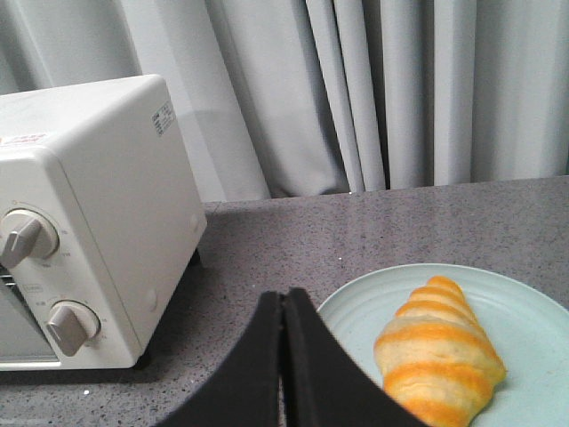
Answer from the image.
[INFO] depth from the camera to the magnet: not found
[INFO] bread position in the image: <440, 348>
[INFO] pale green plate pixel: <524, 303>
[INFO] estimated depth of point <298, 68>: 54.2 centimeters
